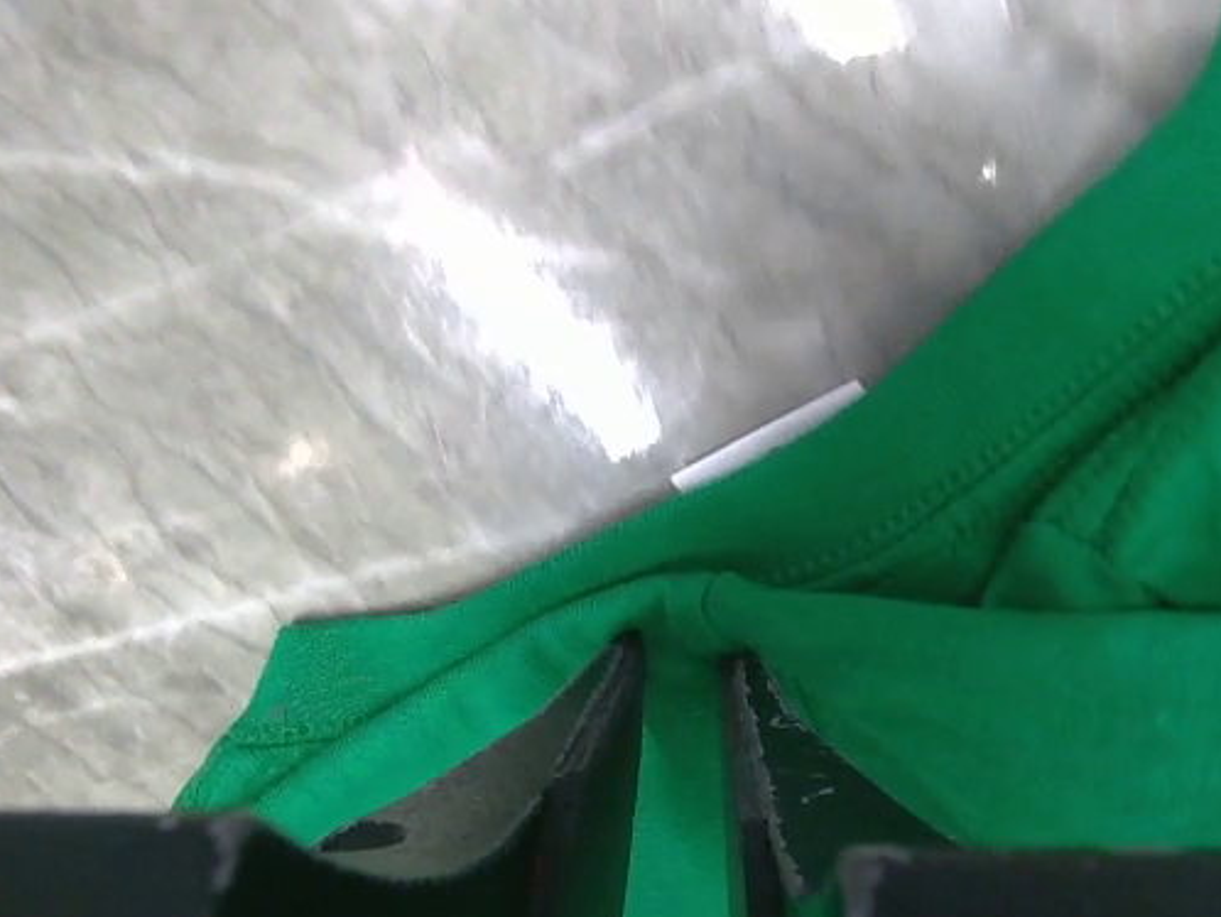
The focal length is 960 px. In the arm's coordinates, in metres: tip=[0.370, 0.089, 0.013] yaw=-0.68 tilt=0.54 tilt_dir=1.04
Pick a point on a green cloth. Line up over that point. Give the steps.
Green cloth: pixel (1143, 567)
Spot straight below the gripper: (681, 654)
Gap right in the picture ≈ 0.067 m
Gap up in the picture ≈ 0.018 m
Picture right, in the arm's axes = (cos(yaw), sin(yaw)) = (cos(-0.68), sin(-0.68)) = (0.778, -0.629)
Picture up, in the arm's axes = (-sin(yaw), cos(yaw)) = (0.629, 0.778)
Move = gap right × picture right + gap up × picture up = 0.067 × (0.778, -0.629) + 0.018 × (0.629, 0.778) = (0.063, -0.028) m
Target = tip + move = (0.370, 0.089) + (0.063, -0.028) = (0.433, 0.061) m
Length of the move = √(0.063² + (-0.028)²) = 0.069 m
Lined up before moving (within 0.02 m)? 0.069 ≥ 0.02, so no
